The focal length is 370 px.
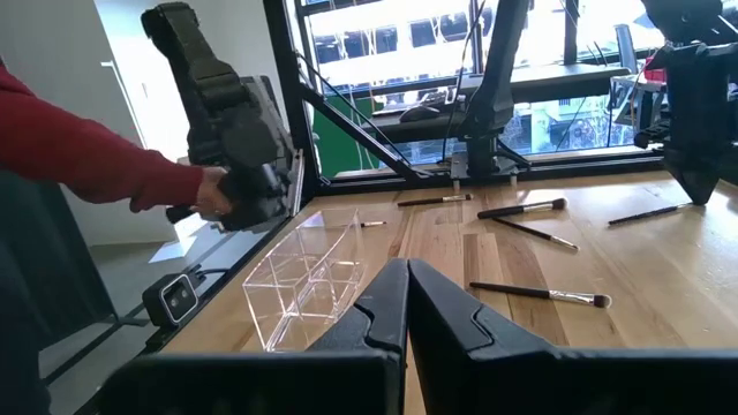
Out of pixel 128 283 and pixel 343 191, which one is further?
pixel 128 283

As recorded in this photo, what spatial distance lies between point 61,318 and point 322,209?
202.9 centimetres

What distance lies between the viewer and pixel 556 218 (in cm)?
54.9

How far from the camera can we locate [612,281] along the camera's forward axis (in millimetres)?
392

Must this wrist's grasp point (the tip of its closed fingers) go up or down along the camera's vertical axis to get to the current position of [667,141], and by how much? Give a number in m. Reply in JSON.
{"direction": "up", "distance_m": 0.111}

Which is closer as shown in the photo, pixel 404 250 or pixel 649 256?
pixel 649 256

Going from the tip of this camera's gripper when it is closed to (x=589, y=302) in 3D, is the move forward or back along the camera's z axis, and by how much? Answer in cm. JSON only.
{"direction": "forward", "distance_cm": 25.7}

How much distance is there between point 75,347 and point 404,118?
2071mm

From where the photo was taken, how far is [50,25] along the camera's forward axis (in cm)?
223.7

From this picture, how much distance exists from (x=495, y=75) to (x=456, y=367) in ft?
2.164

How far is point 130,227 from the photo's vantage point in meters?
3.071

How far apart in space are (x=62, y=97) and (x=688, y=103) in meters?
3.165

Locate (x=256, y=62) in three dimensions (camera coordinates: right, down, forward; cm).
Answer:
(-94.2, -116.9, 295.7)

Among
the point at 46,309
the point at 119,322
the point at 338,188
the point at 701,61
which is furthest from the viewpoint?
the point at 119,322

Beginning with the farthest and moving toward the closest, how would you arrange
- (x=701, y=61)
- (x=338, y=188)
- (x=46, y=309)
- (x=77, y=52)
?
(x=77, y=52) → (x=46, y=309) → (x=338, y=188) → (x=701, y=61)

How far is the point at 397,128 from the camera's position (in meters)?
1.258

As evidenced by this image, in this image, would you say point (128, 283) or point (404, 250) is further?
point (128, 283)

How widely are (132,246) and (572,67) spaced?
3.432 metres

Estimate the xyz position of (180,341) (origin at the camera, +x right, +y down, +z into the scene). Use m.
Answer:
(-0.210, 0.142, 0.401)

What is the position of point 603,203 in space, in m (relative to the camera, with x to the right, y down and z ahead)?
(0.353, -0.011, 0.575)

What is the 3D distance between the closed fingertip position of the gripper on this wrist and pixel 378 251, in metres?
0.429

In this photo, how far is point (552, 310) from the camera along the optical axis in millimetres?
366

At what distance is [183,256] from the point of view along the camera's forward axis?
284.5 centimetres

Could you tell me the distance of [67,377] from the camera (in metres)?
1.742

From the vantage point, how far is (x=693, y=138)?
0.460 meters

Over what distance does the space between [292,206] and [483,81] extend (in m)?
0.427

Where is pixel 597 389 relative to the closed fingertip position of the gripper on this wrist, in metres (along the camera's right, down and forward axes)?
(0.011, -0.002, -0.074)
